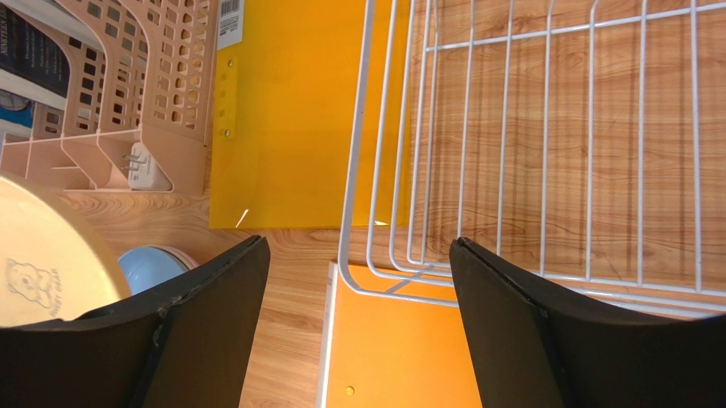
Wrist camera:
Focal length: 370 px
Relative to the surface at x=549, y=316, how far back does the surface at x=689, y=194 sit?
A: 27.2 cm
B: 41.4 cm
C: 17.9 cm
D: 62.9 cm
-> C
Relative to the surface at x=696, y=52, how far back does the surface at x=42, y=103 sit?
A: 25.3 cm
B: 53.6 cm
-> A
Relative to the surface at x=486, y=205, how far back does the surface at x=137, y=265 sit?
A: 117.8 cm
B: 56.4 cm
C: 27.0 cm
D: 13.0 cm
-> D
Find the distance between the surface at x=632, y=266 and the camera.
A: 26.0 cm
B: 12.6 cm
-> A
Quick check: how far is the surface at x=486, y=205 from the surface at x=696, y=52?
A: 17.8 cm
B: 8.2 cm
-> A
